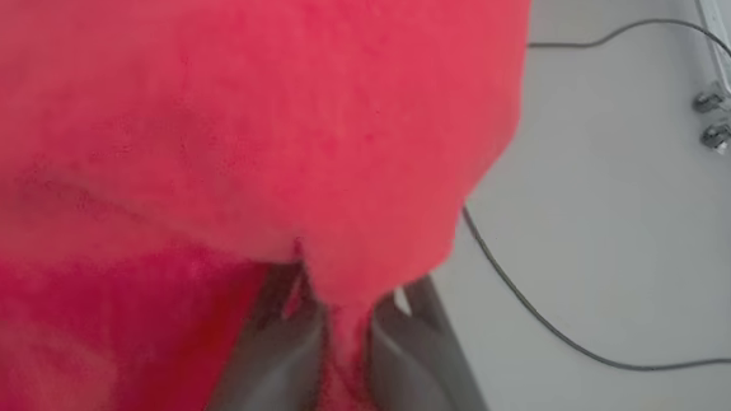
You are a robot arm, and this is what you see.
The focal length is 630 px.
Query: From the camera, how far is the surface at (661,218)? I need it in cm. No need to be exact.
Result: 81
Query: How far is the surface at (638,271) to the surface at (661,218)? I need it in cm. No need to be exact.
Result: 9
Query: Please report the distance between the lens and the surface at (587,59). I need it in cm. No need to be exact.
Result: 81
Query: How far into the scene is the surface at (638,271), counting from the camera? I need it in cm. No need to be exact.
Result: 78
